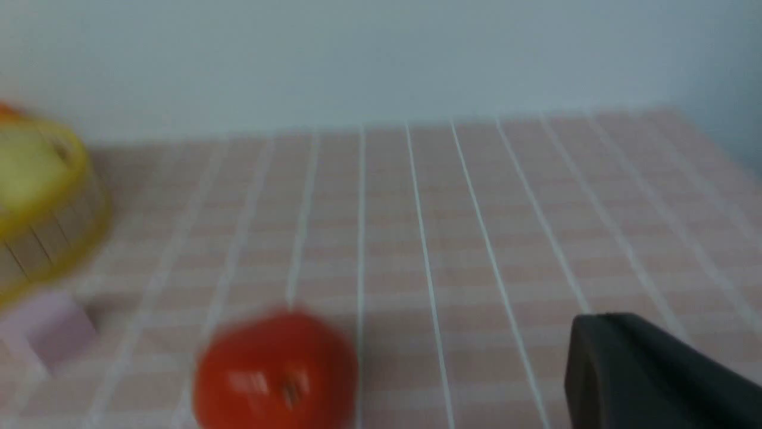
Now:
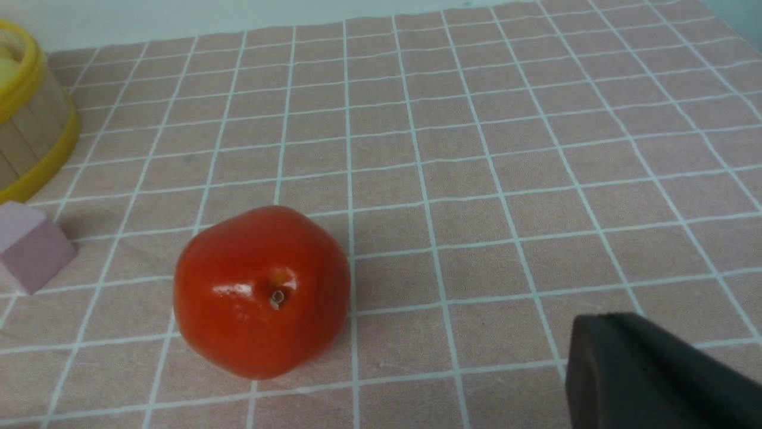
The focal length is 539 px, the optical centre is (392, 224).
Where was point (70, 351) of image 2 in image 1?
out of view
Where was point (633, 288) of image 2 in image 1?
hidden
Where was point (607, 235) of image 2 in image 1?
hidden
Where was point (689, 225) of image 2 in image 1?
hidden
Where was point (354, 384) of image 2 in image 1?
out of view
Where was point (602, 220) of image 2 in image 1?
hidden
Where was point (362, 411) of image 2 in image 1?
out of view
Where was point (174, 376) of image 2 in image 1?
out of view
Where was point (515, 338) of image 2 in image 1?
out of view
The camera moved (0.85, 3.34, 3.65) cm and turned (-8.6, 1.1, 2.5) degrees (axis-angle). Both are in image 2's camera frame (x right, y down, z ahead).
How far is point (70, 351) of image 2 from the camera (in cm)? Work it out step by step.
In image 1: out of view, so can't triangulate
Depth ≈ 27.9 cm
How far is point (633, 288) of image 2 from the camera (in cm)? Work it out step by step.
In image 1: hidden, so can't triangulate
Depth ≈ 28.1 cm
